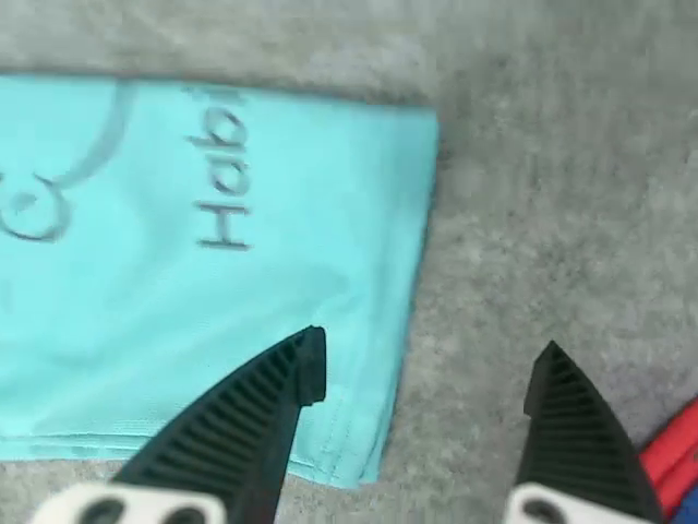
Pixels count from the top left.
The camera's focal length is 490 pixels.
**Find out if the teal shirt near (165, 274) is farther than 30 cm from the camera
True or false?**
false

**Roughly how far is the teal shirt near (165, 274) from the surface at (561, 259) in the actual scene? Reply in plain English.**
The real-world distance between the teal shirt near (165, 274) and the surface at (561, 259) is approximately 14.9 cm.

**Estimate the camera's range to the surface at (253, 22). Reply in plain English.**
The distance from the camera to the surface at (253, 22) comes out to 15.9 cm.

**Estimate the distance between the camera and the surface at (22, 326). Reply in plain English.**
Seen from the camera, the surface at (22, 326) lies at a depth of 19.3 cm.

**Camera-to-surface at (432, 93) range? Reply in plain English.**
The camera sees the surface at (432, 93) at a depth of 16.6 cm.

